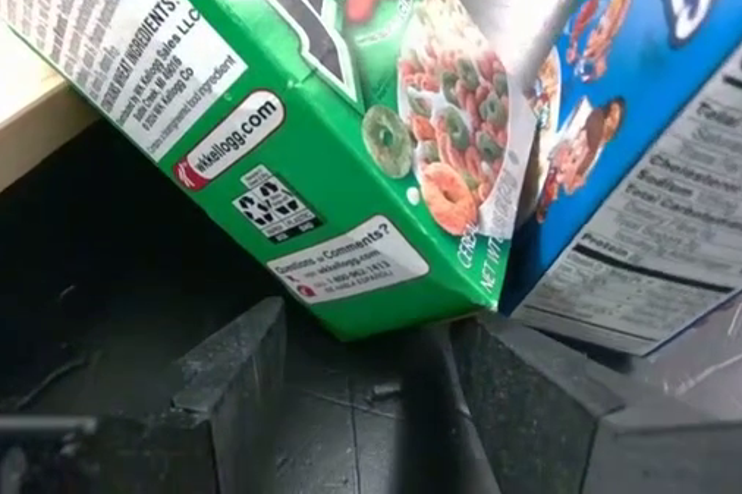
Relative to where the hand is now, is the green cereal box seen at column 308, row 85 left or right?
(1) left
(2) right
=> 1
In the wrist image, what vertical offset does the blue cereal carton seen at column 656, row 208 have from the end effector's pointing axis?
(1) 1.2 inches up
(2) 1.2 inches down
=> 1
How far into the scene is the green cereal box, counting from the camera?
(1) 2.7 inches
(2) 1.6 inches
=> 1
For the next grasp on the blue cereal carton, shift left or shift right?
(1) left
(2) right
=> 2
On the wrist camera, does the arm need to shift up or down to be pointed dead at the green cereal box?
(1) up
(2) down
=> 1
